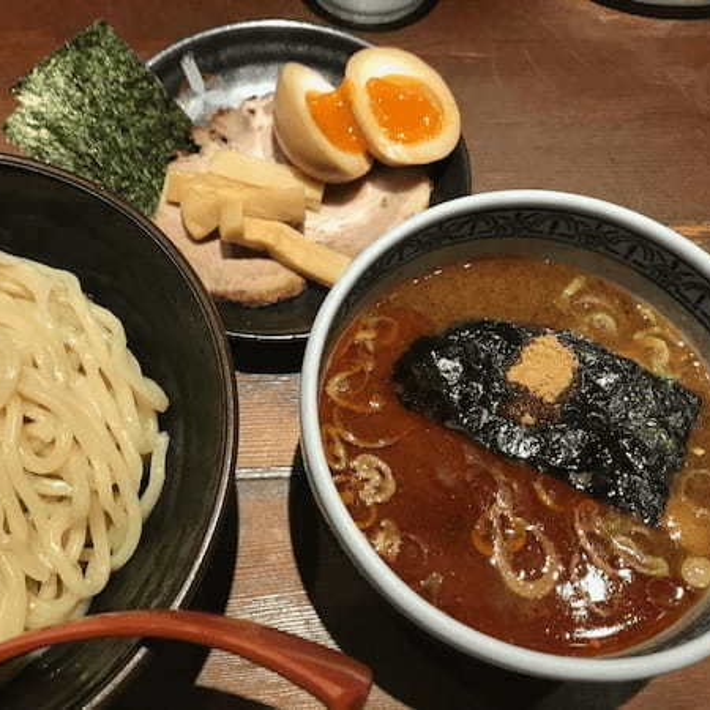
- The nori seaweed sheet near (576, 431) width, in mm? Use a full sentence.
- The physical width of the nori seaweed sheet near (576, 431) comes out to 45 mm.
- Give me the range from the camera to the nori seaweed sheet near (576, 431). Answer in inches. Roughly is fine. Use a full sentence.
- From where the picture was taken, the nori seaweed sheet near (576, 431) is about 14 in away.
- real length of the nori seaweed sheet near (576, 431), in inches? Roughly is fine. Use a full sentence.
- The true length of the nori seaweed sheet near (576, 431), not its pixel size, is 4 in.
